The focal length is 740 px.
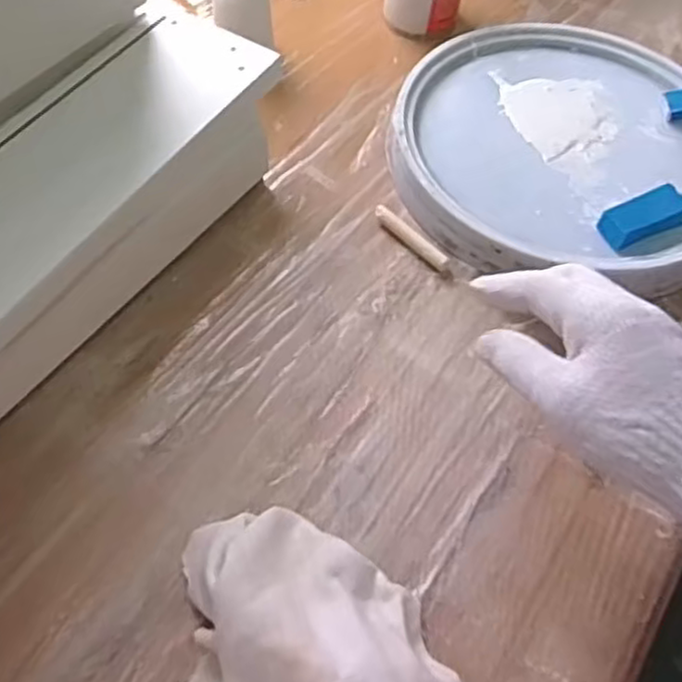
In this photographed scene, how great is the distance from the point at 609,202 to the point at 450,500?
0.28 m

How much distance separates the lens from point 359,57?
2.384ft

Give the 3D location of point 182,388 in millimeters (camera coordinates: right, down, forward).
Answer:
(-116, 30, 540)

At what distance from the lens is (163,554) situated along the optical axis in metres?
0.49

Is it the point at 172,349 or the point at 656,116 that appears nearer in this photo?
the point at 172,349

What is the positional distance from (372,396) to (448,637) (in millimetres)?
151

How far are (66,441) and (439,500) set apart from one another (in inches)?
9.93

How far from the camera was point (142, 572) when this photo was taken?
19.20 inches

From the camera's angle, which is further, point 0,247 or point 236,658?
point 0,247

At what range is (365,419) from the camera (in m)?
0.54

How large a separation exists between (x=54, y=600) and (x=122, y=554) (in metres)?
0.05

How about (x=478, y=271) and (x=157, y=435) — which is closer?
(x=157, y=435)

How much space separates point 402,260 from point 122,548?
0.29 meters

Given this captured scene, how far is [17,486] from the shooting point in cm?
50.1

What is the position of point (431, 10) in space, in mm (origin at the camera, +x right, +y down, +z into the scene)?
(93, -339, 711)

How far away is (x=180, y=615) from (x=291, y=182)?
0.34 metres

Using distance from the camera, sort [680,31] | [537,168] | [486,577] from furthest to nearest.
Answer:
[680,31]
[537,168]
[486,577]

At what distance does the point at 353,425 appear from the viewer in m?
0.54

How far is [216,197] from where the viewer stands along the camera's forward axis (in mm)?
573

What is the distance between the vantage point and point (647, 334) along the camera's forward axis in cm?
36.7

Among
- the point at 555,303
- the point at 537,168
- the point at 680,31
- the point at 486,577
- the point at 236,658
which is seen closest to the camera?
the point at 555,303

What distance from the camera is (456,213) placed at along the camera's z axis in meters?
0.59

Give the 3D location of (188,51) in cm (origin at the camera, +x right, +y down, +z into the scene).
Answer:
(-12.6, -23.9, 56.4)
